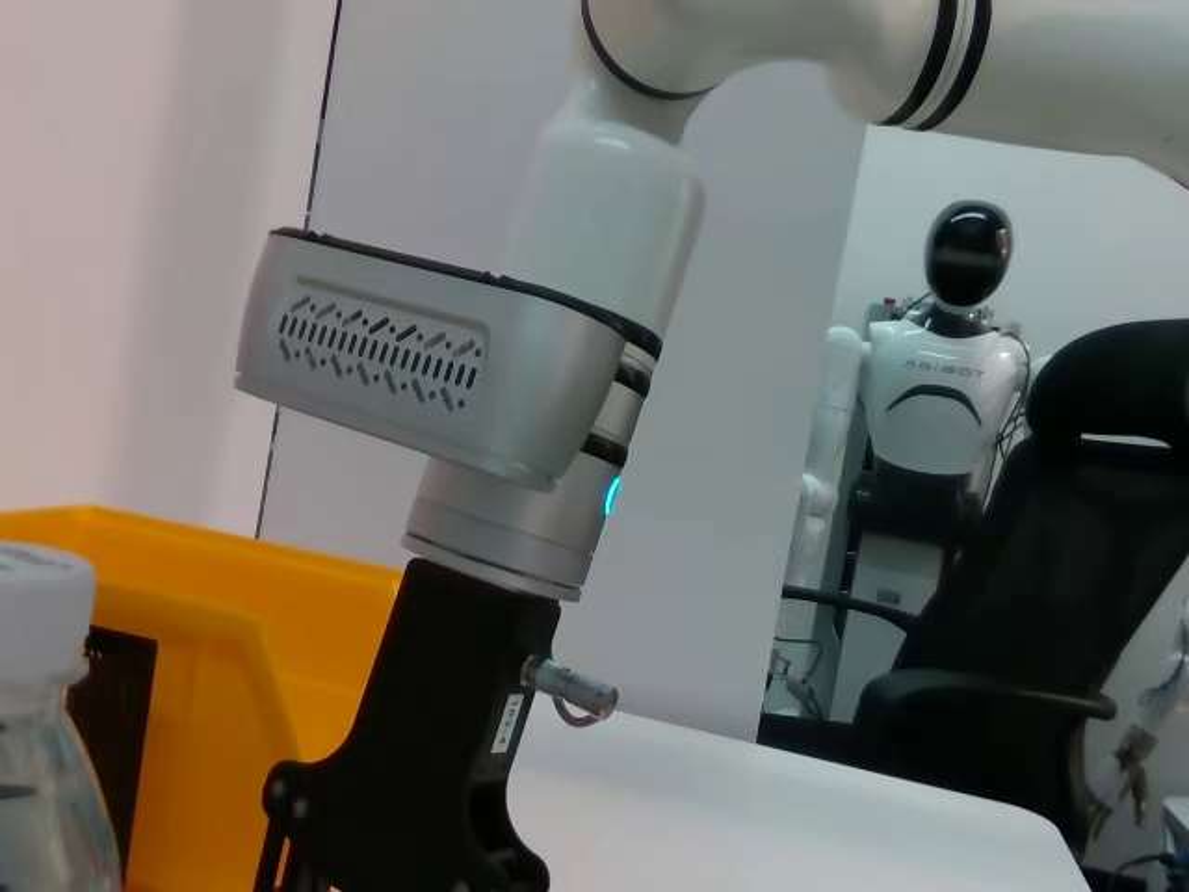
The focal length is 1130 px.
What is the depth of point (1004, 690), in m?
1.36
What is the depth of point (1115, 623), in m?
1.63
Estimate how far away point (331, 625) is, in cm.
54.2
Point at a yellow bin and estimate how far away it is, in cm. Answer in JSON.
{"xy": [186, 612], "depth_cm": 42.0}
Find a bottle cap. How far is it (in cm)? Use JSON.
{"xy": [39, 586], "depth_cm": 18.4}
